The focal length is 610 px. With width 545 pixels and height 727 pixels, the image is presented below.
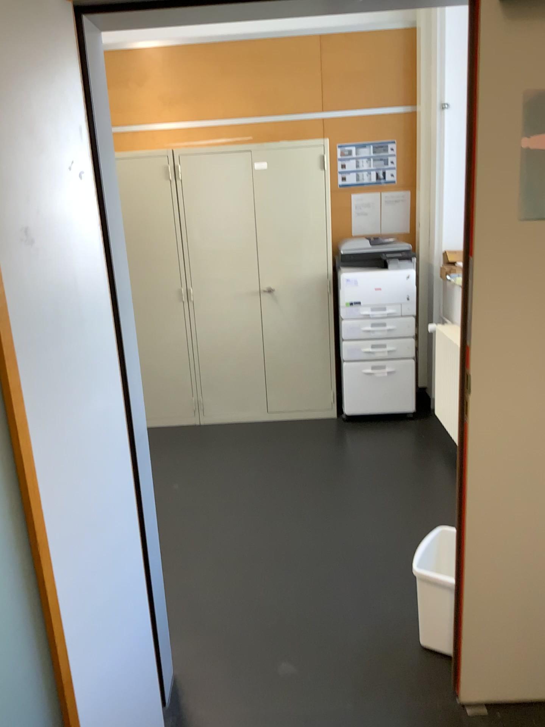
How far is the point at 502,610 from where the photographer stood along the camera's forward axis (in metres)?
1.75

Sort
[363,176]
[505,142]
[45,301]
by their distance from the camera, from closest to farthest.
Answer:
[45,301] < [505,142] < [363,176]

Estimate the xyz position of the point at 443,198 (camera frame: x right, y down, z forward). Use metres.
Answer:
(1.17, -1.07, 4.13)

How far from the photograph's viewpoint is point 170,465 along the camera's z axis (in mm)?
3740

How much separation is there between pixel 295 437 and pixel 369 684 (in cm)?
218

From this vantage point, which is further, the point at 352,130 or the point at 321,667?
the point at 352,130

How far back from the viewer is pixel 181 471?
11.9 ft

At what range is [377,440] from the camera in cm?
395

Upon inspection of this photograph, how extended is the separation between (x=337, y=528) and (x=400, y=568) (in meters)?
0.40

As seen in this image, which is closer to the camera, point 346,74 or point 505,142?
point 505,142

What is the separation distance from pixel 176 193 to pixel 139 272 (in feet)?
1.96

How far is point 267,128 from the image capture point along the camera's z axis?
14.3 feet

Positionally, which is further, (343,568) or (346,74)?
(346,74)

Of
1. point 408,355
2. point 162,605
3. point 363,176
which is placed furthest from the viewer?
point 363,176

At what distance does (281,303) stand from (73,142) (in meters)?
2.85

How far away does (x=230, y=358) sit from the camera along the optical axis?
427 centimetres

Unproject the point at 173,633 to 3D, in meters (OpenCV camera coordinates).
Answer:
(-0.36, 1.02, 2.23)

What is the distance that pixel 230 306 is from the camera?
13.7 feet

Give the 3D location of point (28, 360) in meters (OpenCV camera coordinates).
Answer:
(-0.50, 0.01, 1.25)

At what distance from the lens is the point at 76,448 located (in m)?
1.40

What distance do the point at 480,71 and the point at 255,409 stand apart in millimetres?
3161

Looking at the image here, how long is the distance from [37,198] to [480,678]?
1.77 metres

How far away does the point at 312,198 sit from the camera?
398 centimetres
